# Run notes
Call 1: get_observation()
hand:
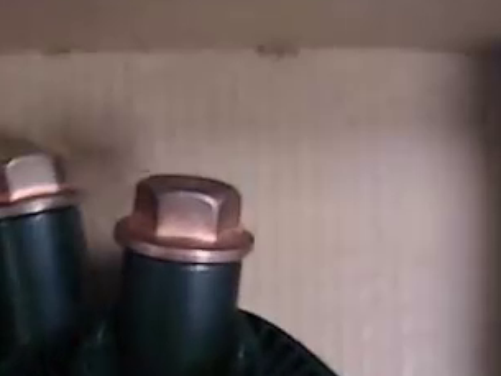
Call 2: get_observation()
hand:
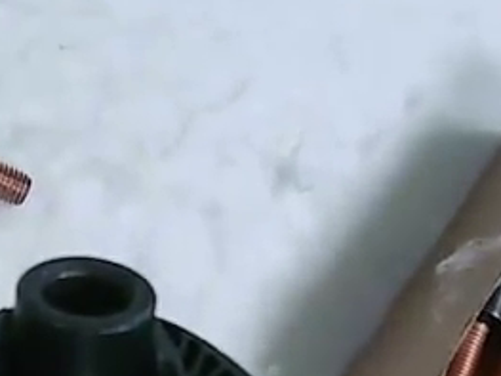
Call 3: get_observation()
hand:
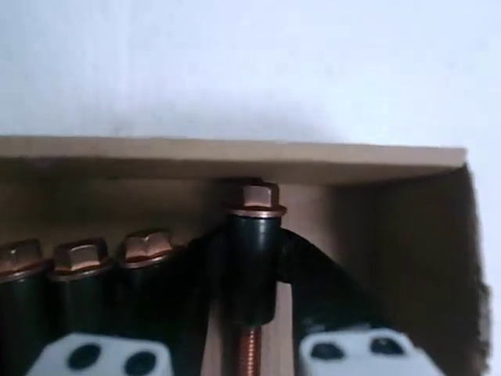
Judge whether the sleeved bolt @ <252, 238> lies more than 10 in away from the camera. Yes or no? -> no
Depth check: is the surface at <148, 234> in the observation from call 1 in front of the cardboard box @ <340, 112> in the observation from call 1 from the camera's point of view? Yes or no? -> yes
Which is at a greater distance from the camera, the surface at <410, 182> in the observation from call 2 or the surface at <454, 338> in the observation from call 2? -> the surface at <410, 182> in the observation from call 2
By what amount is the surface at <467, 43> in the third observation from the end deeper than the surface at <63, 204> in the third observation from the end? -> 0.8 in
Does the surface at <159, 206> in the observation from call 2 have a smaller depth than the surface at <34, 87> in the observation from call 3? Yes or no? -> no
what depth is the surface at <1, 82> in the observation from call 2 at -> 9.4 in
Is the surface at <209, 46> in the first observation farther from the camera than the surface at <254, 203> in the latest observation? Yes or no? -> yes
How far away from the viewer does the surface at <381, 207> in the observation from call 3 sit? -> 5.3 in
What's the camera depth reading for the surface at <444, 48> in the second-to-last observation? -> 12.6 in
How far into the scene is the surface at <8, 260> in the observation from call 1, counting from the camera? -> 4.8 in
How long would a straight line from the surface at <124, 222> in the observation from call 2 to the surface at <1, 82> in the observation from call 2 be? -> 2.1 in
